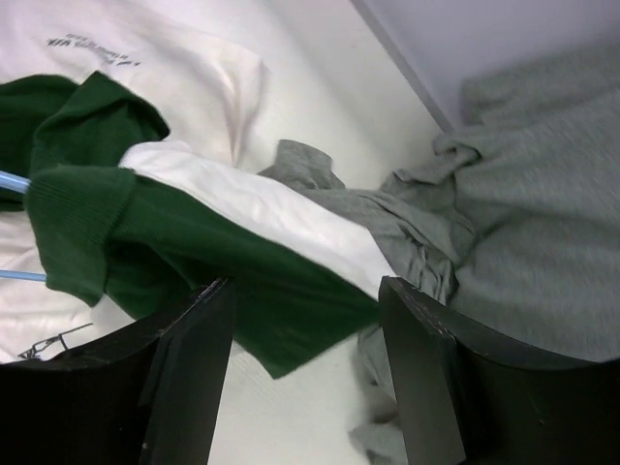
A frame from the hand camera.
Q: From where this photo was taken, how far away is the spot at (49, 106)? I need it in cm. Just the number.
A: 31.2
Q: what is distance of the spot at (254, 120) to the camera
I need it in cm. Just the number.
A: 45.1
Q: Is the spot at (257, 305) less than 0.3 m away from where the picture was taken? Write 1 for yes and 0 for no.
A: 1
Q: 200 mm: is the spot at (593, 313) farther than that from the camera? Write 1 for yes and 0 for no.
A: 1
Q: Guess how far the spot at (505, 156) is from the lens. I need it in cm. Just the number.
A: 39.6
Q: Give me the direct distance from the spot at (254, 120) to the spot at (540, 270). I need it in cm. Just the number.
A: 34.5
